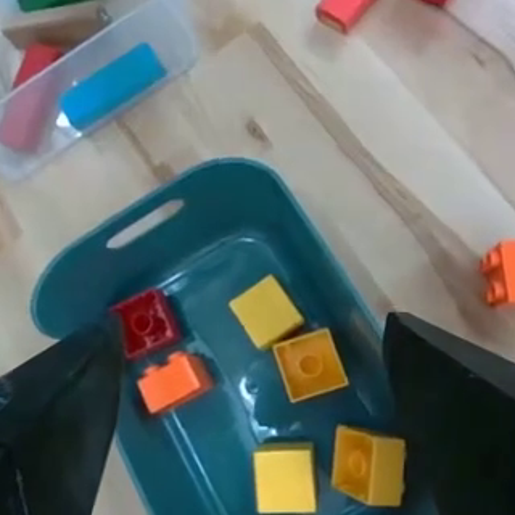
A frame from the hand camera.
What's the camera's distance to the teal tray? 29.2 cm.
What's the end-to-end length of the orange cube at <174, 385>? 4.0 cm.
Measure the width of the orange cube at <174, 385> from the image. 2.4 cm.
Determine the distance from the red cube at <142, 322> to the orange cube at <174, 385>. 4.6 cm.
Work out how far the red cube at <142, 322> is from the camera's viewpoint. 31.2 cm.
